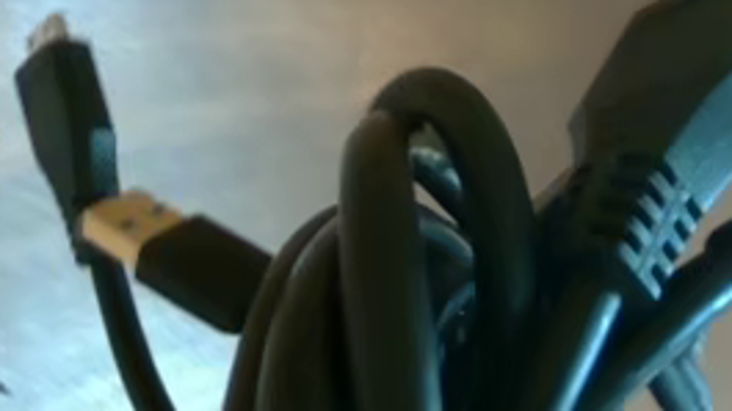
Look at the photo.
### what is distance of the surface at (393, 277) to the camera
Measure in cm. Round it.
Looks like 8 cm.

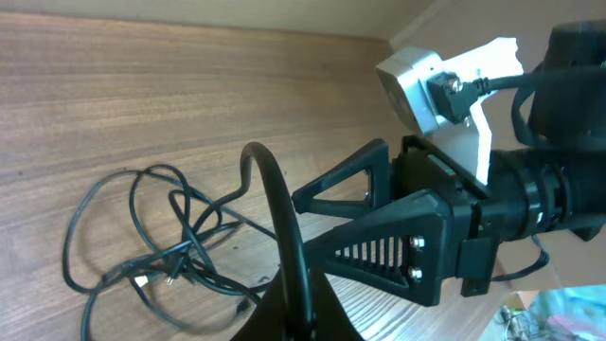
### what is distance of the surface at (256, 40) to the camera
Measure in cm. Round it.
Looks like 62 cm.

